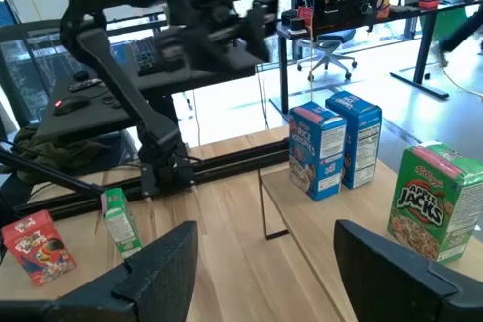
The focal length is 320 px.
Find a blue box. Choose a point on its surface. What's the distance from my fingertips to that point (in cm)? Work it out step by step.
Where the fingertips would meet: pixel (270, 232), depth ≈ 10.9 cm
Blue box: pixel (317, 126), depth ≈ 40.3 cm
Forward = object depth − fingertip depth = 40.3 − 10.9 = 29.4 cm
Right of the fingertips ≈ 8.8 cm
Down from the fingertips ≈ -8.3 cm
Straight-line distance = √(forward² + right² + down²) = √(29.4² + 8.8² + (-8.3)²) = 31.8 cm
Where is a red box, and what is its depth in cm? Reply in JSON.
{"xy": [32, 238], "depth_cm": 54.2}
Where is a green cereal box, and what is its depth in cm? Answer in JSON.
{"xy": [446, 182], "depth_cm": 29.7}
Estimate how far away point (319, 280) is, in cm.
36.5
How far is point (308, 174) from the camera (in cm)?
45.9
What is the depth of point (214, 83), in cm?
111.0
